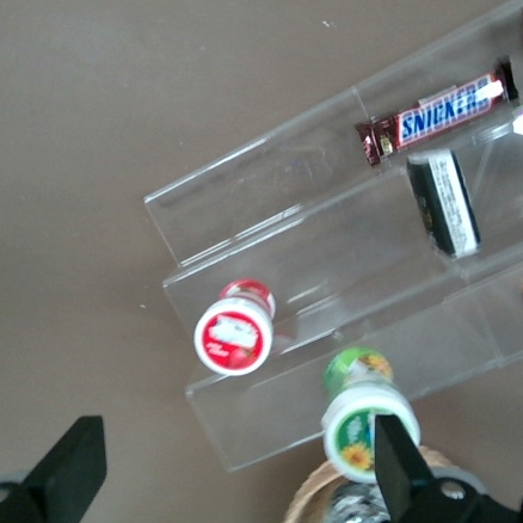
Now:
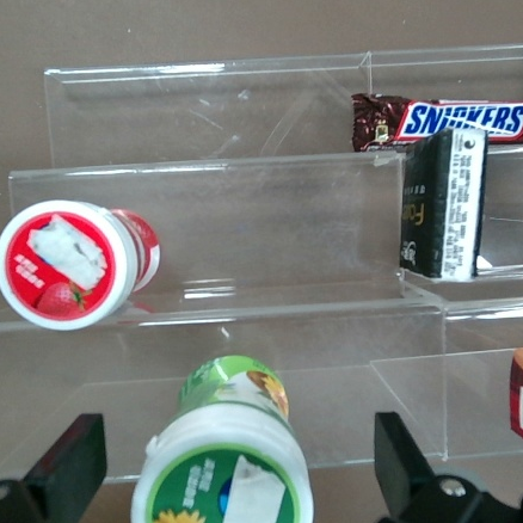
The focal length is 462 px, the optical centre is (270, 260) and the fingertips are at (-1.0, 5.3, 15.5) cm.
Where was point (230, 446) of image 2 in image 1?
[363, 407]
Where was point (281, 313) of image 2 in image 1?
[363, 314]
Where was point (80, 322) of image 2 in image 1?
[255, 365]
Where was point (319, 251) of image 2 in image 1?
[374, 253]
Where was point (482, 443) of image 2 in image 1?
out of view
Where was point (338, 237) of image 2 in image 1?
[383, 239]
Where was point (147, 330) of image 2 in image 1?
[289, 353]
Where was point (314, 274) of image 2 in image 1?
[376, 270]
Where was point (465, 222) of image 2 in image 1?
[459, 212]
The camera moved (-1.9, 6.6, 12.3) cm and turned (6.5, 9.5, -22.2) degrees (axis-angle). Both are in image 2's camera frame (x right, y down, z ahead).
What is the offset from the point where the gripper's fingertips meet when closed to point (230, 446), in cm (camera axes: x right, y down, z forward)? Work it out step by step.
Same point in image 1: (363, 407)
Lens distortion: small
Without the rotation = (363, 407) rotated by (-6.5, -9.5, 22.2) degrees = (215, 475)
Shift in y = 475 - 446 = 29 px
Pixels from centre = 475 - 260 = 215 px
Depth = (focal length * move down - pixels from centre * move ahead) / shift = (462 * 6.6 - 215 * 12.3) / 29 = (3049.2 - 2644.5) / 29 = 404.7 / 29 = 14.0 cm
Right of the camera = (x - centre x) * depth / focal length = (230 - 270) * 14.0 / 462 = -1.2 cm
Down from the camera = (y - centre y) * depth / focal length = (446 - 260) * 14.0 / 462 = 5.6 cm
From the fingertips = (right, down, depth) - fingertips = (-1.2, 5.6, 14.0) - (-1.0, 5.3, 15.5) = (-0.2, 0.3, -1.5) cm
Between the fingers? yes
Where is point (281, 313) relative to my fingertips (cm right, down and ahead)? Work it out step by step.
Same point in image 1: (363, 314)
Lens distortion: small
Without the rotation = (363, 314) rotated by (-6.5, -9.5, 22.2) degrees = (251, 383)
Shift in y = 383 - 313 = 70 px
Pixels from centre = 383 - 260 = 123 px
Depth = (focal length * move down - pixels from centre * move ahead) / shift = (462 * 6.6 - 123 * 12.3) / 70 = (3049.2 - 1512.9) / 70 = 1536.3 / 70 = 21.9 cm
Right of the camera = (x - centre x) * depth / focal length = (281 - 270) * 21.9 / 462 = 0.5 cm
Down from the camera = (y - centre y) * depth / focal length = (313 - 260) * 21.9 / 462 = 2.5 cm
From the fingertips = (right, down, depth) - fingertips = (0.5, 2.5, 21.9) - (-1.0, 5.3, 15.5) = (1.5, -2.8, 6.4) cm
Between the fingers? no
